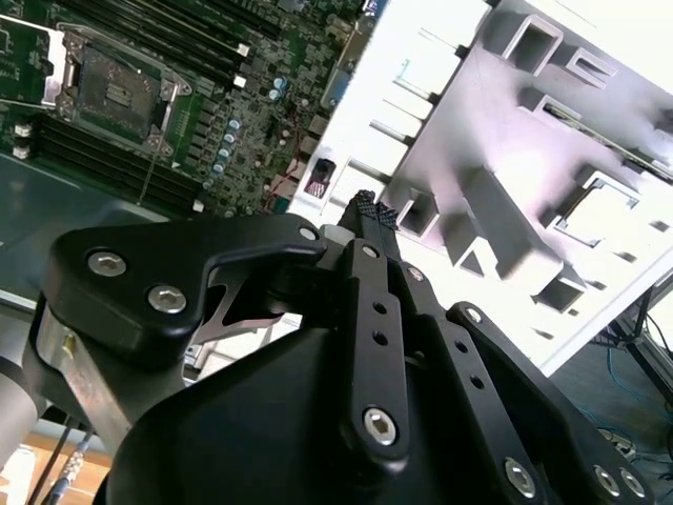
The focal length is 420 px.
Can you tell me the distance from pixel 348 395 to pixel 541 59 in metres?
0.300

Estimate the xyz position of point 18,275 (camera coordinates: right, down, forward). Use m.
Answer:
(-0.200, 0.016, 0.261)

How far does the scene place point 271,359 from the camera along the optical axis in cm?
7.6

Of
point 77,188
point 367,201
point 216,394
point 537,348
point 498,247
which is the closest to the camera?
point 216,394

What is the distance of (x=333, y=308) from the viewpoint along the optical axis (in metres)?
0.106

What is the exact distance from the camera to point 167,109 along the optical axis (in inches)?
12.94

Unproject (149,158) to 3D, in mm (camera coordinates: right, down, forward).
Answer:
(-157, -78, 353)

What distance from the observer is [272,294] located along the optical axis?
107 millimetres

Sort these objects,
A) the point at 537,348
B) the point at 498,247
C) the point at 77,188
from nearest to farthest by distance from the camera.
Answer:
the point at 498,247 < the point at 77,188 < the point at 537,348

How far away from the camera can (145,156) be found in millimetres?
353

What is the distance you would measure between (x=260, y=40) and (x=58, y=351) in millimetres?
284

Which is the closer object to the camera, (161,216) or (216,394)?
(216,394)

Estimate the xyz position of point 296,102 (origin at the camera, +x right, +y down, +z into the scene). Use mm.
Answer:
(-30, -116, 325)

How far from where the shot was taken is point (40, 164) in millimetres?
357

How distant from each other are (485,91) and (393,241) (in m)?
0.246

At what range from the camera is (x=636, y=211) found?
0.384 metres

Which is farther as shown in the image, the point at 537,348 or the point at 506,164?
the point at 537,348

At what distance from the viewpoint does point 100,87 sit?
32.3 cm

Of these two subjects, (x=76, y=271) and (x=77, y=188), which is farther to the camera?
(x=77, y=188)

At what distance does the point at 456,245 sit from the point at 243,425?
1.136 ft

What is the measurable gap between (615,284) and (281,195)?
0.360m

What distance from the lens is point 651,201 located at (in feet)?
1.243

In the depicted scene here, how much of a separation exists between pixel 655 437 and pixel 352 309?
240.7cm
